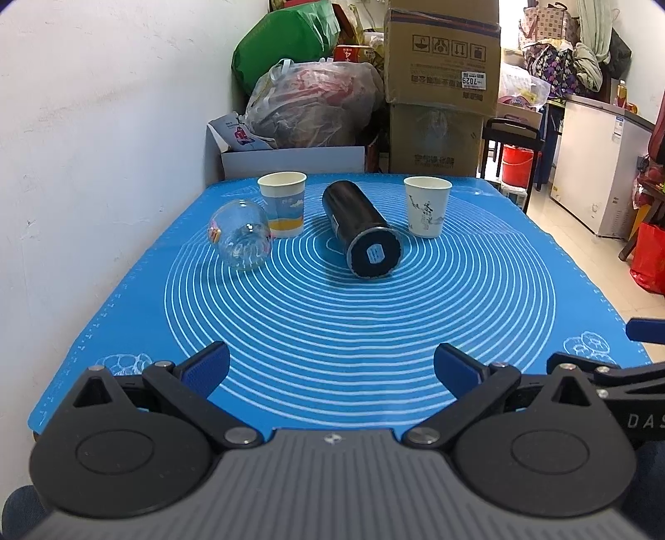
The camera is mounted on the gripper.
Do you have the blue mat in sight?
yes
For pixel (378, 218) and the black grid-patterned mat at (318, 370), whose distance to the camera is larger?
not in this picture
